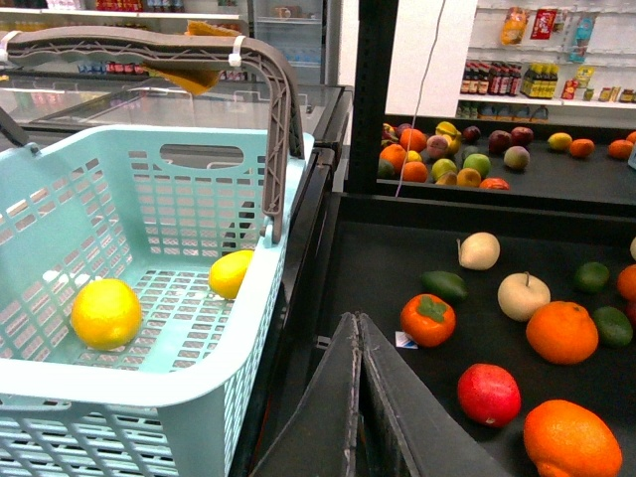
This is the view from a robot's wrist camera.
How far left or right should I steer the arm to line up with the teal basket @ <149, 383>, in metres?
left: 0.079 m
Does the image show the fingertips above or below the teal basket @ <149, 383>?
above
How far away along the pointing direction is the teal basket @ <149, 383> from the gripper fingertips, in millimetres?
around 35 mm
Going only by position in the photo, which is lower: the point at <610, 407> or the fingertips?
the point at <610, 407>
